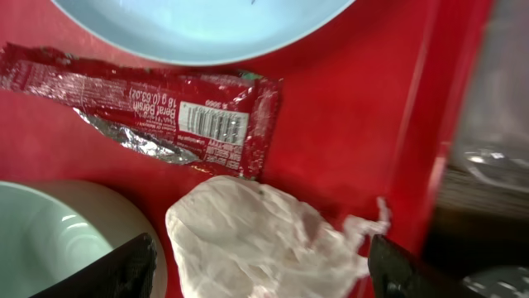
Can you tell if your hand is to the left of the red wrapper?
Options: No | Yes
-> No
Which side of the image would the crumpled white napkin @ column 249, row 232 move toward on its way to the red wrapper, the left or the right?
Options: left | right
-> left
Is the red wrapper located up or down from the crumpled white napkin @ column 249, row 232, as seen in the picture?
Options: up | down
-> up
